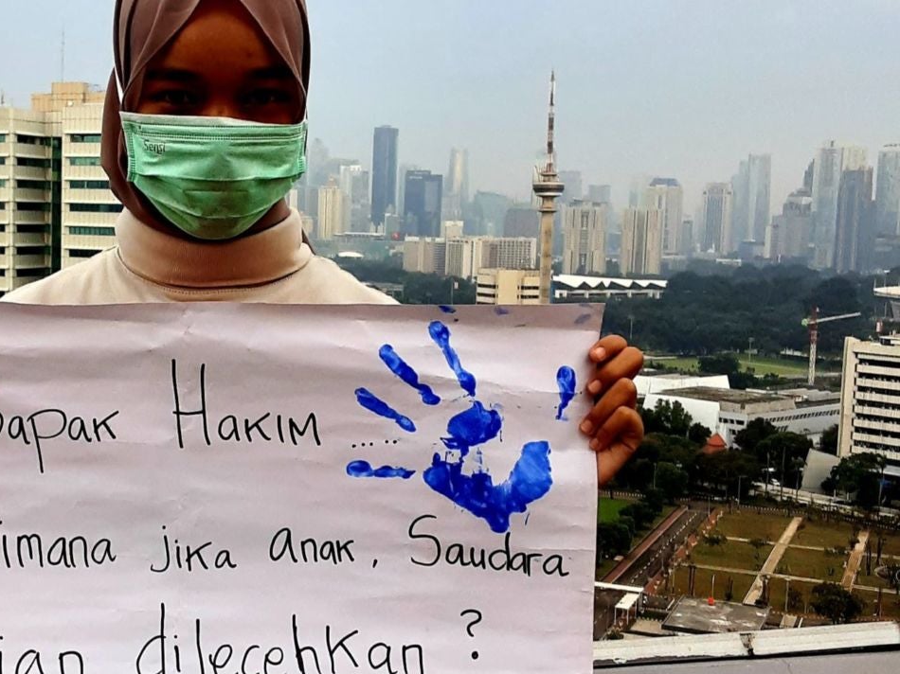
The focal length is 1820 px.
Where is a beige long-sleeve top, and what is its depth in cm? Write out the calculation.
Location: (201, 271)
Endpoints: (7, 295), (388, 297)
Size in pixels = √((388 - 7)² + (297 - 295)²) = 381 px
Physical size ≈ 30.3 cm
Distance = focal length × physical size / size in pixels = 1820 × 30.3 / 381 = 144.7 cm
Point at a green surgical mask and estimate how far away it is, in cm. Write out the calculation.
Location: (212, 169)
Endpoints: (128, 163), (301, 175)
Size in pixels = √((301 - 128)² + (175 - 163)²) = 173 px
Physical size ≈ 13.6 cm
Distance = focal length × physical size / size in pixels = 1820 × 13.6 / 173 = 143.1 cm
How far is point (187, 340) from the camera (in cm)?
142.3
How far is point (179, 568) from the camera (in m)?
1.42
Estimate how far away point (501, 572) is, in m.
1.42
